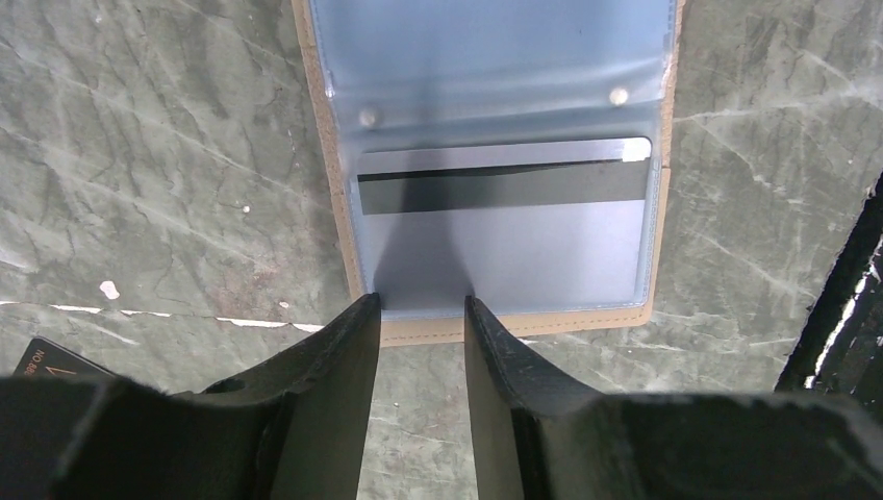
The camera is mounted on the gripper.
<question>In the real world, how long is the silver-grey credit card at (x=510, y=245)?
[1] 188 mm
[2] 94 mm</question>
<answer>[2]</answer>
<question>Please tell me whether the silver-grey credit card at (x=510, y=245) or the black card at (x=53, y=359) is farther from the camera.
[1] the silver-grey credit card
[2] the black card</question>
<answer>[2]</answer>
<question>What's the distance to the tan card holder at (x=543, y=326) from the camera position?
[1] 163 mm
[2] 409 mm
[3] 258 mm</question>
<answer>[1]</answer>
